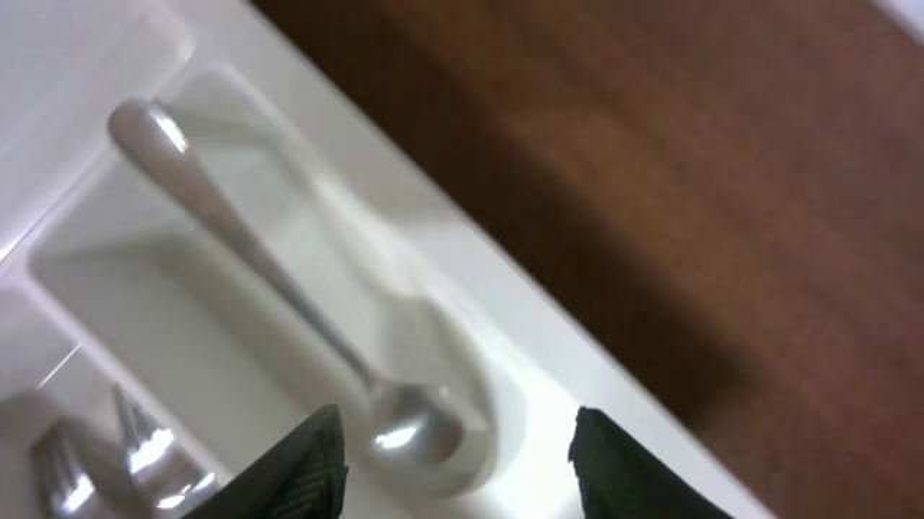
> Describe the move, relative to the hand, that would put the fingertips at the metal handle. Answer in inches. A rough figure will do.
Head 4 inches left, 2 inches up and 4 inches forward.
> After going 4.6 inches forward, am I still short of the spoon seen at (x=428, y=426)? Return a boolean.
False
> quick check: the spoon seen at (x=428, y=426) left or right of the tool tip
It's left for the spoon seen at (x=428, y=426).
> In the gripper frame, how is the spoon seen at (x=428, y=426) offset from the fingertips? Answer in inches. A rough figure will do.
Measured from the fingertips in the gripper's frame, the spoon seen at (x=428, y=426) lies 1 inch left, 3 inches down and 3 inches forward.
